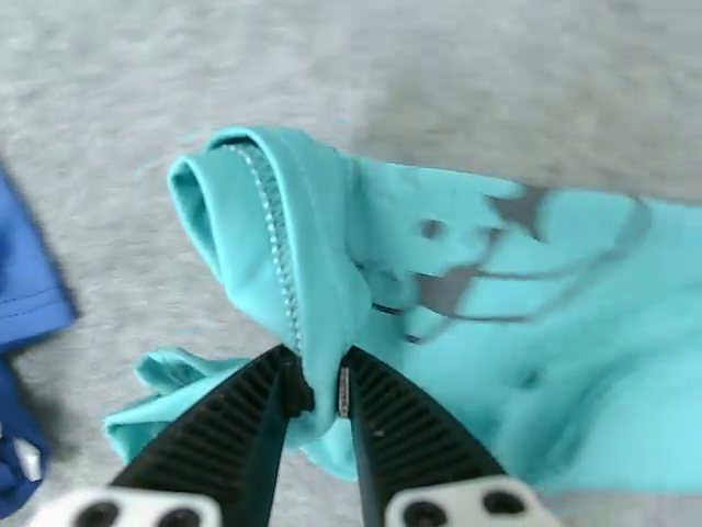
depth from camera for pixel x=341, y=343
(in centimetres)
About 12.4 cm

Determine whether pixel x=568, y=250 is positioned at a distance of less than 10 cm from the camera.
No

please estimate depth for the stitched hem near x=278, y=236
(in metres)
About 0.113 m

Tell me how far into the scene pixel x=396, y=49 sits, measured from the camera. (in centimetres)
About 19.5 cm

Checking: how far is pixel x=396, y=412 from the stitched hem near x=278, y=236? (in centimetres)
About 4.6 cm

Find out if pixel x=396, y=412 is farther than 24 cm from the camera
No

